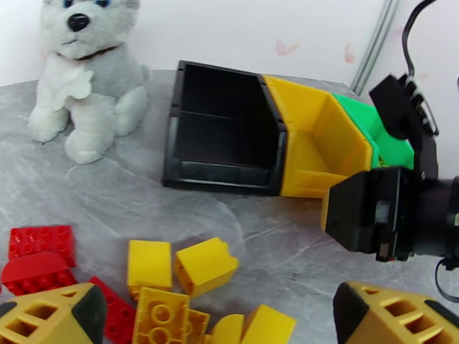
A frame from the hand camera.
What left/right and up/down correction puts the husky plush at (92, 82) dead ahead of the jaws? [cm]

12.8 to the left, 5.2 up

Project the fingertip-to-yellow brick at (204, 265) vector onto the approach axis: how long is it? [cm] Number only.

8.2

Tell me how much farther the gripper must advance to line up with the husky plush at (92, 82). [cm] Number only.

18.7

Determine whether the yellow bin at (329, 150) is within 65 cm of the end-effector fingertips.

yes

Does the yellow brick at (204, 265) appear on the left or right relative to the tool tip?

left

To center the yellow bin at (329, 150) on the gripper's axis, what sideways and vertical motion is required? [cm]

15.9 to the right, 6.6 down

